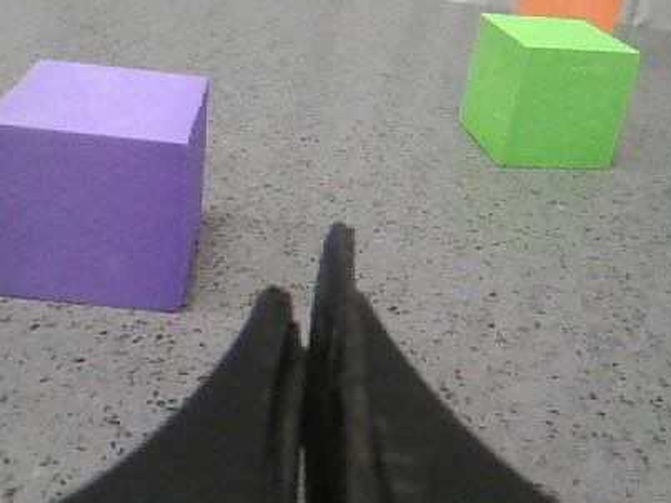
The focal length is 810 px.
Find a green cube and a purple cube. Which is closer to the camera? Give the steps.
Green cube: at (550, 82), depth ≈ 39.0 cm
Purple cube: at (92, 149), depth ≈ 23.9 cm
Depths: 23.9 < 39.0
Closer: purple cube
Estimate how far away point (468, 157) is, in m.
0.410
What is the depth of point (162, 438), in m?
0.078
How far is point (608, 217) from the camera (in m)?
0.367
